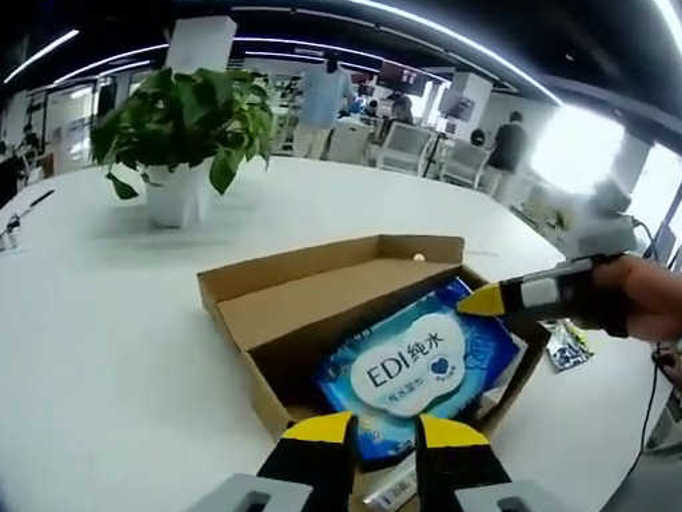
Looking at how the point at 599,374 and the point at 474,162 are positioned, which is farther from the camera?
the point at 474,162

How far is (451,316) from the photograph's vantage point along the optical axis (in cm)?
22.3

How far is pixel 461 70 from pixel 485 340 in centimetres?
623.3

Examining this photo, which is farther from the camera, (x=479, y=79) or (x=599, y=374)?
(x=479, y=79)

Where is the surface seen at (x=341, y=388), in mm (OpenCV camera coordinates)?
(-2, 103, 203)

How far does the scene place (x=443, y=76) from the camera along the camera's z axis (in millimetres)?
4945

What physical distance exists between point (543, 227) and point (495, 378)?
14.538ft

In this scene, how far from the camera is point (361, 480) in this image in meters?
0.177

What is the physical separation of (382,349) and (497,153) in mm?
3490

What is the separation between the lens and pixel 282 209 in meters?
0.602

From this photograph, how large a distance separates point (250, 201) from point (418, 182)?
68.1cm

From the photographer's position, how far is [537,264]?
65.2 cm

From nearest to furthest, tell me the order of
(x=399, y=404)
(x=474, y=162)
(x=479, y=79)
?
(x=399, y=404) < (x=474, y=162) < (x=479, y=79)

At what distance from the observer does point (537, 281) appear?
0.610ft

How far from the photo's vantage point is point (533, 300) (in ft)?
0.607

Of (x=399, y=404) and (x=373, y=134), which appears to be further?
(x=373, y=134)

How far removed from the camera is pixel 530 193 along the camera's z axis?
12.029 feet

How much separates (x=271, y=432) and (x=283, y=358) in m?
0.069

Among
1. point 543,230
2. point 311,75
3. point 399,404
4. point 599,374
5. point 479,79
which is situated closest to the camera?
point 399,404

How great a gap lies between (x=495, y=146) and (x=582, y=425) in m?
3.438

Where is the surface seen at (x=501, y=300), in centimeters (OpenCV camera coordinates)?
(13.2, 3.5, 20.4)

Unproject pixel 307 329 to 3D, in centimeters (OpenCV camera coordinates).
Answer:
(-2.7, 5.7, 21.7)

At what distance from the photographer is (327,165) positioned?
3.254 ft
